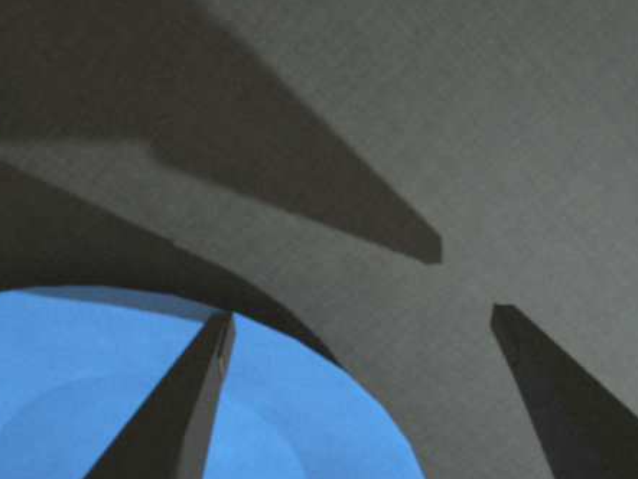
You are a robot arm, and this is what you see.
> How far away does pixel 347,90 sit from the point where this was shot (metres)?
Depth: 0.137m.
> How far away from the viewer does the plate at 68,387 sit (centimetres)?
18.5cm from the camera.
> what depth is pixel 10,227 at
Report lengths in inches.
I'd estimate 6.3in.
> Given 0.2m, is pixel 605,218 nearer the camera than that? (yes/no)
yes
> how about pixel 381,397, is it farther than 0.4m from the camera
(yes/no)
no
